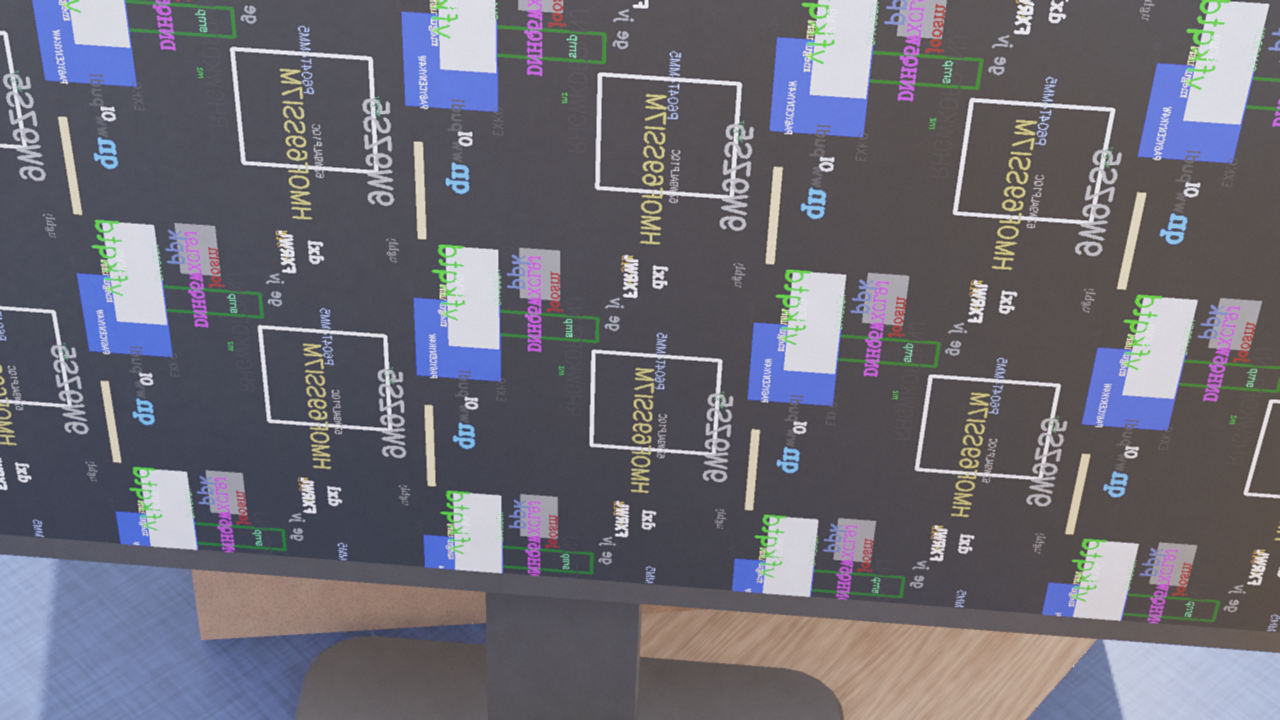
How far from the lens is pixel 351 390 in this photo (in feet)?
2.588

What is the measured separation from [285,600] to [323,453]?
0.677 feet

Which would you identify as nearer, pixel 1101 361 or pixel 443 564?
pixel 1101 361

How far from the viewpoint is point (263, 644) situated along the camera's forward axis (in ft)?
3.313

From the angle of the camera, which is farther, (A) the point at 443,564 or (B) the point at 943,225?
(A) the point at 443,564

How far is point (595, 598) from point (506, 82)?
0.220 meters

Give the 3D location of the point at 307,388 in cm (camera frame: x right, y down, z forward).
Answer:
(-10.8, 0.9, 79.0)

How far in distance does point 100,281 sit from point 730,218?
7.94 inches

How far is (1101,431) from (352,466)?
0.811 ft

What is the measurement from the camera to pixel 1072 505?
0.799m

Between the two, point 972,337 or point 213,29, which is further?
point 972,337

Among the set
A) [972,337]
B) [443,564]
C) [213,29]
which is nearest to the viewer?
[213,29]

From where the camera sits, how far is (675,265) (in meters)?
0.743

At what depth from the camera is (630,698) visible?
0.896 m

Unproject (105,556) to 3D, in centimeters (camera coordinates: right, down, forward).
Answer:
(-18.8, 6.9, 85.2)

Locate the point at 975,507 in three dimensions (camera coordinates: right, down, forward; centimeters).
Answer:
(11.1, 4.9, 80.3)

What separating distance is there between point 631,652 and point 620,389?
13.9 centimetres

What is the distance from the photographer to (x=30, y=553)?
85.4 centimetres

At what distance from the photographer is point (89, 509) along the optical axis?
836 mm

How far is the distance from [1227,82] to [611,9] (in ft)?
0.574

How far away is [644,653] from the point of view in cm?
101.2

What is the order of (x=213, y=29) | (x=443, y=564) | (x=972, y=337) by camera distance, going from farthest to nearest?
(x=443, y=564) > (x=972, y=337) > (x=213, y=29)

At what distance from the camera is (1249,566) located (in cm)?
81.1
